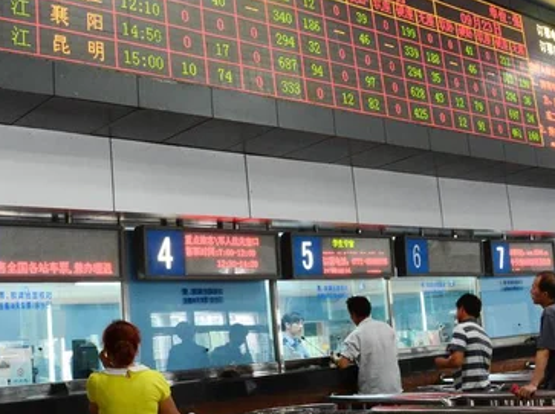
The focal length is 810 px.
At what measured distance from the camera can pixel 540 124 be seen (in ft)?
24.2

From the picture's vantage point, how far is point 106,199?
17.6 ft

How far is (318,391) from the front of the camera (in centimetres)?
610

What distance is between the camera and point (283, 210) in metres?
6.28

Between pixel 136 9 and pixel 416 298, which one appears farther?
pixel 416 298

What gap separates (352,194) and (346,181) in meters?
0.13

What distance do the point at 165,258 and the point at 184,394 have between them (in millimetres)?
1020

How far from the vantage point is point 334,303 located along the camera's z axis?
749 centimetres

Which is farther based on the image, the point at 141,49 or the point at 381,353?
the point at 381,353

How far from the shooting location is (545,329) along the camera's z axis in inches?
196

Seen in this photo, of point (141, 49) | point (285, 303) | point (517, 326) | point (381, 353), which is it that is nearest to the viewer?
point (141, 49)

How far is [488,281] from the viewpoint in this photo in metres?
8.95

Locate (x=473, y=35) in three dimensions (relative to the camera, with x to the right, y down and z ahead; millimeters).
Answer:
(1702, -1488, 6996)

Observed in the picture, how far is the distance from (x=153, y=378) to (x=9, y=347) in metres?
2.18

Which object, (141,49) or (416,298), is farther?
(416,298)

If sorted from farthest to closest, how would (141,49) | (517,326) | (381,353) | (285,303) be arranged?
(517,326), (285,303), (381,353), (141,49)

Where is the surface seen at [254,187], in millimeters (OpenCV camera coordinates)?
(-173, -150, 6150)

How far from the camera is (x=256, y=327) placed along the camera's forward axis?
682 centimetres

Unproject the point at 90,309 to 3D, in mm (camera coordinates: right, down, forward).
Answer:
(-1358, 747, 5913)

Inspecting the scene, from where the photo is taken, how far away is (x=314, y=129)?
5585mm

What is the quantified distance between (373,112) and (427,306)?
3020 mm

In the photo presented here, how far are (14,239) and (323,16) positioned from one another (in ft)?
8.66

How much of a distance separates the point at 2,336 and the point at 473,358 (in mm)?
3246
